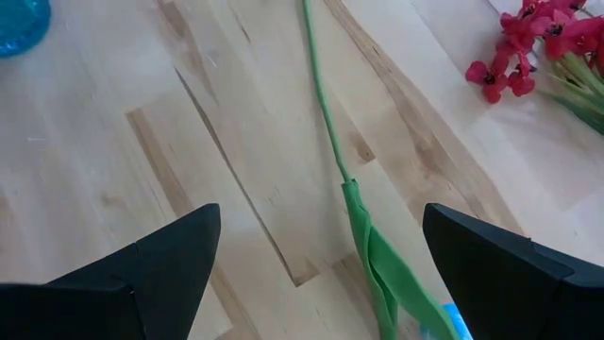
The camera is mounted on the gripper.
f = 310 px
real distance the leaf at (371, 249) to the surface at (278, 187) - 6.9 cm.
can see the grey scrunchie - Nope.
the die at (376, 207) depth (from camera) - Not in frame.
